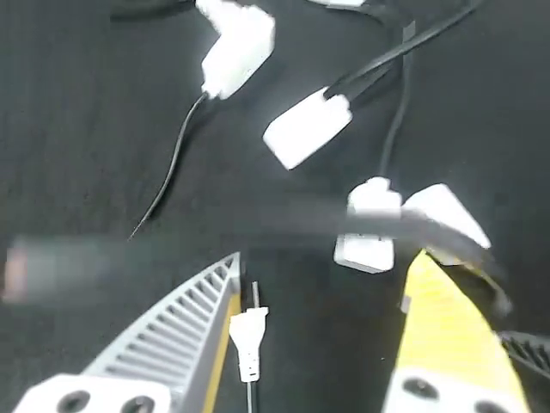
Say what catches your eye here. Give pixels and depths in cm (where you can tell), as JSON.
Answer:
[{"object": "white connector", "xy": [365, 251], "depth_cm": 22.6}, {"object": "blurred dark cable", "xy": [292, 219]}]

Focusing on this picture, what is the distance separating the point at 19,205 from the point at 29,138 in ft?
0.133

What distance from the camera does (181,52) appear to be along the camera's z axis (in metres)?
0.263

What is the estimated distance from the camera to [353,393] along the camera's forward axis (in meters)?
0.225

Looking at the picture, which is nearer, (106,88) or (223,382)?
(223,382)

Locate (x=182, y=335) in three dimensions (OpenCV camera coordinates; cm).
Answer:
(-1.9, 3.1, 9.1)

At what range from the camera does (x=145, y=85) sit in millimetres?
253

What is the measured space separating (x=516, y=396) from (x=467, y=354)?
1.3 centimetres

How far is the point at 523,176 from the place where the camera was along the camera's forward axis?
0.280 metres

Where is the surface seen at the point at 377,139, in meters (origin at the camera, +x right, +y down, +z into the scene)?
(0.077, -0.042, 0.269)

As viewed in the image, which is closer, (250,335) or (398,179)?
(250,335)

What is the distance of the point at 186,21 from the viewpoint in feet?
0.885

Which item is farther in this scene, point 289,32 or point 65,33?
point 289,32

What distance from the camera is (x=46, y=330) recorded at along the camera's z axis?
0.209m

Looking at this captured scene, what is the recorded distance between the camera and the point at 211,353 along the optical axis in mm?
94

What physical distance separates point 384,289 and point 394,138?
104 millimetres

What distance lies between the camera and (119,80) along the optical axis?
25.1cm

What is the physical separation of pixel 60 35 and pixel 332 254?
0.733 feet
